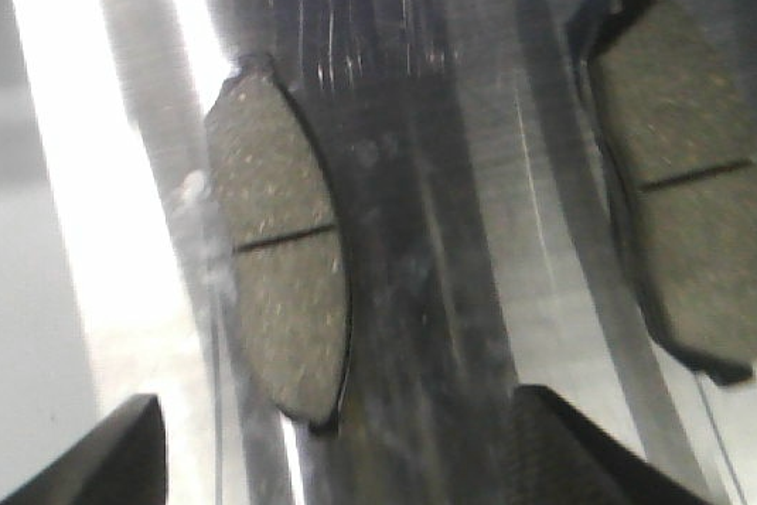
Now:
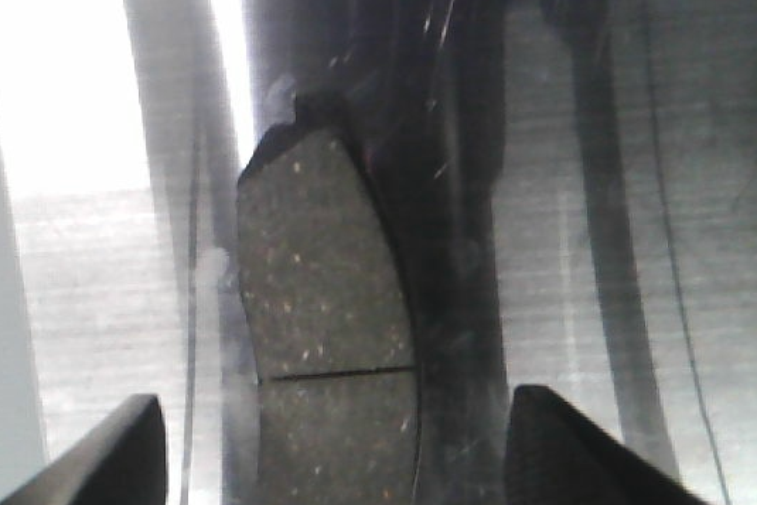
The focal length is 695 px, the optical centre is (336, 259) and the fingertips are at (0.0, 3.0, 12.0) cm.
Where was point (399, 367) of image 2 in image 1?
[326, 225]
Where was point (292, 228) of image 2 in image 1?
[243, 138]
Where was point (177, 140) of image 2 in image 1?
[159, 101]
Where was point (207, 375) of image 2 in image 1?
[197, 265]
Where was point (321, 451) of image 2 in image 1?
[280, 294]
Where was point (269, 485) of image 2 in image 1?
[246, 327]
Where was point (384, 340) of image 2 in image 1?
[313, 207]
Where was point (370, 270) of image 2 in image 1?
[298, 161]
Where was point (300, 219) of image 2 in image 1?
[248, 132]
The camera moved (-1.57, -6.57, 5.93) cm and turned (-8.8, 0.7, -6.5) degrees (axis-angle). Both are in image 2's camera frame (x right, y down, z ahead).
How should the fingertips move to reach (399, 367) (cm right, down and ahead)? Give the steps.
Match in image 1: (326, 225)
Lens distortion: small
Without the rotation = (326, 225) rotated by (8.8, -0.7, 6.5) degrees = (327, 115)
Shift in y = 115 - 367 = -252 px
Pixels from centre = 115 - 259 = -144 px
Depth = (focal length * move down - pixels from centre * move ahead) / shift = (695 * (-6.57) - (-144) * 5.93) / (-252) = (-4566.15 - (-853.92)) / (-252) = -3712.23 / (-252) = 14.7 cm
Right of the camera = (x - centre x) * depth / focal length = (399 - 336) * 14.7 / 695 = 1.3 cm
Down from the camera = (y - centre y) * depth / focal length = (367 - 259) * 14.7 / 695 = 2.3 cm
Offset = (right, down, depth) - fingertips = (1.3, 2.3, 14.7) - (0.0, 3.0, 12.0) = (1.3, -0.7, 2.7) cm
If I closed now, would that point be between the fingertips? no
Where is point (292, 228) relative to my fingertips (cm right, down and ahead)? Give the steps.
Match in image 1: (243, 138)
Lens distortion: small
Without the rotation = (243, 138) rotated by (8.8, -0.7, 6.5) degrees = (251, 13)
Shift in y = 13 - 228 = -215 px
Pixels from centre = 13 - 259 = -246 px
Depth = (focal length * move down - pixels from centre * move ahead) / shift = (695 * (-6.57) - (-246) * 5.93) / (-215) = (-4566.15 - (-1458.78)) / (-215) = -3107.37 / (-215) = 14.5 cm
Right of the camera = (x - centre x) * depth / focal length = (292 - 336) * 14.5 / 695 = -0.9 cm
Down from the camera = (y - centre y) * depth / focal length = (228 - 259) * 14.5 / 695 = -0.6 cm
Offset = (right, down, depth) - fingertips = (-0.9, -0.6, 14.5) - (0.0, 3.0, 12.0) = (-0.9, -3.6, 2.5) cm
If I closed now, would that point be between the fingertips? no
